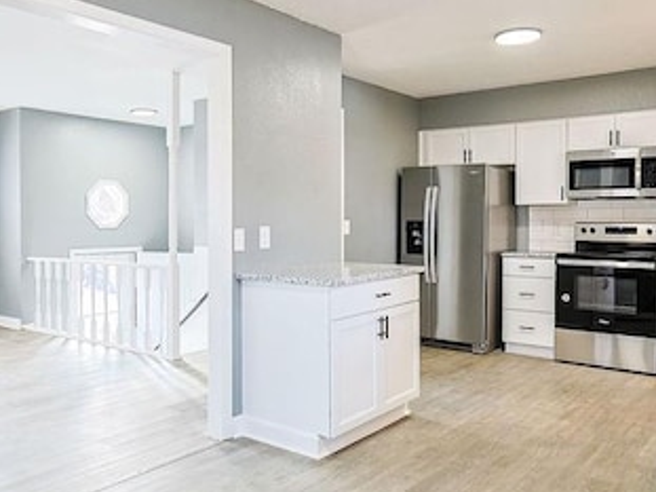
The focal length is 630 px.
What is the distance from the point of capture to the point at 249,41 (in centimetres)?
356

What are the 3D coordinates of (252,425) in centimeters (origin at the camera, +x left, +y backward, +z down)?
(44, -355, 100)

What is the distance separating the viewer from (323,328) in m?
3.20

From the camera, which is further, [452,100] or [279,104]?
[452,100]

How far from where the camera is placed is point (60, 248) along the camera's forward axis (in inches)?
291

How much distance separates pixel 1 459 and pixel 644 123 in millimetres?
5221

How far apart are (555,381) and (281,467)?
260 centimetres

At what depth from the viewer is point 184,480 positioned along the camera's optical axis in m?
2.96

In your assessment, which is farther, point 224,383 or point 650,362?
point 650,362

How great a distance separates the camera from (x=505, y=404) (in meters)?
4.27

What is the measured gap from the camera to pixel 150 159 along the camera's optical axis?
334 inches

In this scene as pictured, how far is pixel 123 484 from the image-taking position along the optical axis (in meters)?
2.90

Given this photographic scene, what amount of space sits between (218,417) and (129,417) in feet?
2.43

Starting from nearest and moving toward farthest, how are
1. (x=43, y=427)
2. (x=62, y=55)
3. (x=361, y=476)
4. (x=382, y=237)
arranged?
(x=361, y=476) → (x=43, y=427) → (x=62, y=55) → (x=382, y=237)

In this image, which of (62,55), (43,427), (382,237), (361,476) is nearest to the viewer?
(361,476)

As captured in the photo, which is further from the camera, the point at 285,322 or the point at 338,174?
the point at 338,174

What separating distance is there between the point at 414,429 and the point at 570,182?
9.71 feet

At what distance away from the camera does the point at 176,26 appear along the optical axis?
3.12 metres

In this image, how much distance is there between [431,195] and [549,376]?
190 cm

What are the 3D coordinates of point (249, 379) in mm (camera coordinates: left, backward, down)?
(447, -3538, 743)

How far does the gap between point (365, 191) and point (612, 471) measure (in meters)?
3.24

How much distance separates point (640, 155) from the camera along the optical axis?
526 cm

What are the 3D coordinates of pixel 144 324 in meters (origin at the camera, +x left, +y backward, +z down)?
(1.74, -5.86, 0.73)
